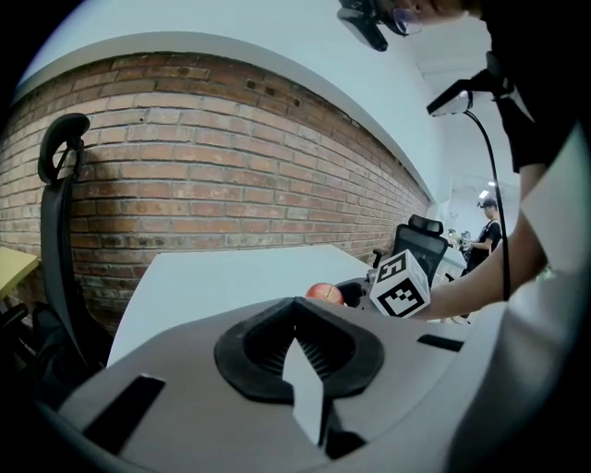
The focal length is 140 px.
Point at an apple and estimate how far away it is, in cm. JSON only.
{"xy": [323, 294], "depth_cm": 24.1}
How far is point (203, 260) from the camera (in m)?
0.401
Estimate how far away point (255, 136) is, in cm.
41.2
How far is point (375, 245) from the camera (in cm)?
108.3
